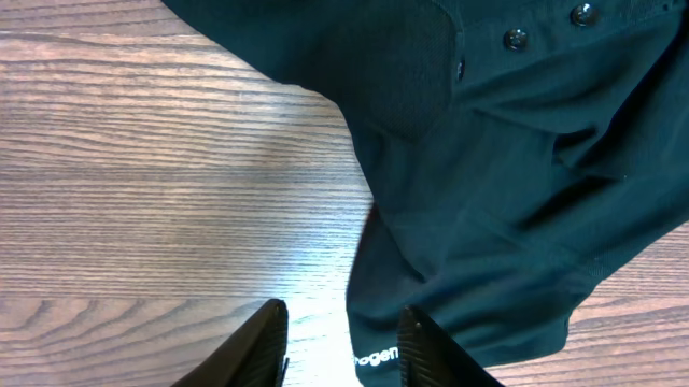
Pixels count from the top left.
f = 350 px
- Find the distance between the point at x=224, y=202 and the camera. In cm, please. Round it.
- About 21 cm
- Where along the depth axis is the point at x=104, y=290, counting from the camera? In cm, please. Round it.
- About 23 cm
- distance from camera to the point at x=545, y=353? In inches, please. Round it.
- About 9 in
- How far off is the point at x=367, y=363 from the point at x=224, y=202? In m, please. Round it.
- About 0.15 m
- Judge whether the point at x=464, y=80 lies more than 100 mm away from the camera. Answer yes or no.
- Yes
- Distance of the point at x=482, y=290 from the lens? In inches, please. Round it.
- About 9 in
